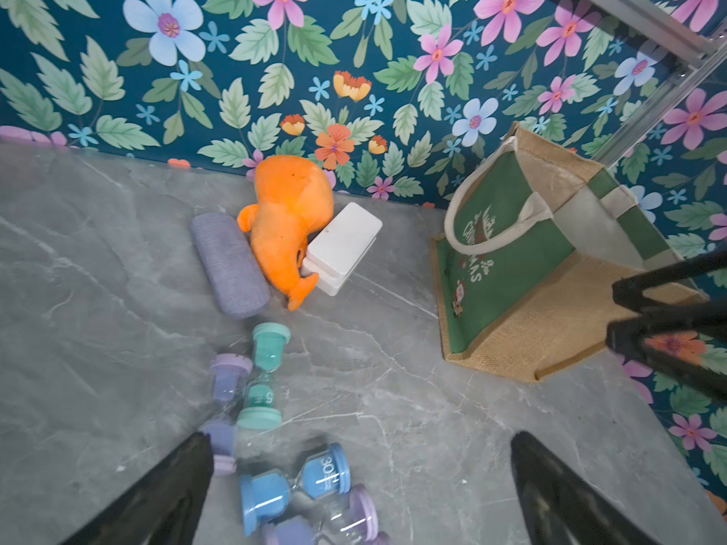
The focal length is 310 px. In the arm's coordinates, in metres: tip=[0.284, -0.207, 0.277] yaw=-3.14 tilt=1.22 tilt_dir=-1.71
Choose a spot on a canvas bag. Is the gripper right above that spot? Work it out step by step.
Canvas bag: at (554, 325)
Going straight down, the gripper lands at: (267, 521)
Offset right in the picture ≈ 0.290 m
Offset up in the picture ≈ 0.177 m
Picture right, in the arm's axes = (cos(yaw), sin(yaw)) = (cos(-3.14), sin(-3.14)) = (-1.000, -0.002)
Picture up, in the arm's axes = (-sin(yaw), cos(yaw)) = (0.002, -1.000)
Move = offset right · picture right + offset up · picture up = 0.290 · (-1.000, -0.002) + 0.177 · (0.002, -1.000) = (-0.290, -0.178) m
Goal = tip + move = (0.284, -0.207) + (-0.290, -0.178) = (-0.006, -0.385) m
Distance to move = √((-0.290)² + (-0.178)²) = 0.340 m
Lined up (within 0.02 m)? 0.340 ≥ 0.02, so no
